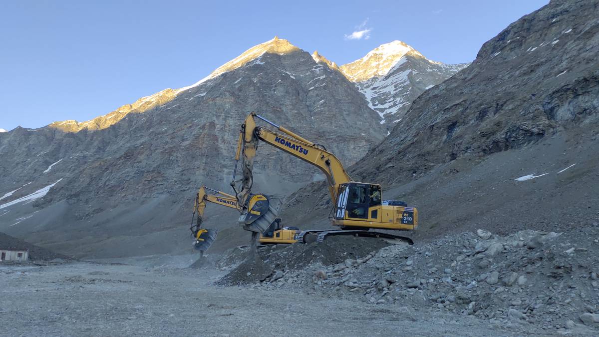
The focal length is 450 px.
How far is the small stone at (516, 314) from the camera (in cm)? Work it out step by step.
Edges: (508, 311), (526, 318)
True span ≈ 39.7 cm
Span in the image = √((526 - 508)² + (318 - 311)²) = 19 px
Distance = focal length × true span / span in the image = 450 × 39.7 / 19 = 940.3 cm
